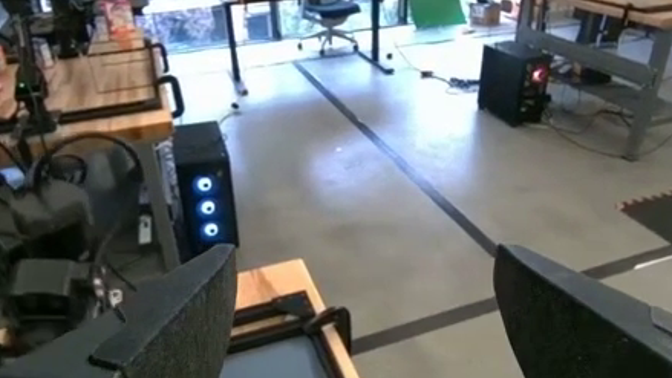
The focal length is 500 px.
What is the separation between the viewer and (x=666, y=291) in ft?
7.25

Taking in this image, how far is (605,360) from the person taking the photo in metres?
0.07

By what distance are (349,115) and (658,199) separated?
7.462 feet

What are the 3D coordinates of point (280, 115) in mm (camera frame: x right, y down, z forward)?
(-465, -618, 4218)

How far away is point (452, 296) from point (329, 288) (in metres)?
0.54

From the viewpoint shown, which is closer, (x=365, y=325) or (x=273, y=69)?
(x=365, y=325)

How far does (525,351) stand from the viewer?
0.10 meters

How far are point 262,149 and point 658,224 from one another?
249.1 cm

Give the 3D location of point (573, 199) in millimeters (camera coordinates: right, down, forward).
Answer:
(1383, 62, 2930)

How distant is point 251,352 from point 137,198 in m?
2.02

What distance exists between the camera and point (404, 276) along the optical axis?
7.647 feet

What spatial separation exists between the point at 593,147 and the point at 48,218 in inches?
147.06

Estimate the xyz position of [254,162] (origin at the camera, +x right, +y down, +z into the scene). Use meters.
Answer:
(-0.557, -0.179, 3.431)

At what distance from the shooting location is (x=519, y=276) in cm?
9.6

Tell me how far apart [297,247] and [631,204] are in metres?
1.94

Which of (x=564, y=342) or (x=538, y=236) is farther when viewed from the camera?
(x=538, y=236)

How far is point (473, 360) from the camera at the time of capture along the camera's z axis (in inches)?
73.93

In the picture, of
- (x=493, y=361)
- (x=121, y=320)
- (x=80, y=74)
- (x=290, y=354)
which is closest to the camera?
(x=121, y=320)

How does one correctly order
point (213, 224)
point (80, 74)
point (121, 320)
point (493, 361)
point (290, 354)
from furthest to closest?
point (213, 224), point (80, 74), point (493, 361), point (290, 354), point (121, 320)

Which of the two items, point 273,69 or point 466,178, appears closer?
point 466,178

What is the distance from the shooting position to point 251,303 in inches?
35.76

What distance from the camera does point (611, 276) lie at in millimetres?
2309

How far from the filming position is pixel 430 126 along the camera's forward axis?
3969mm
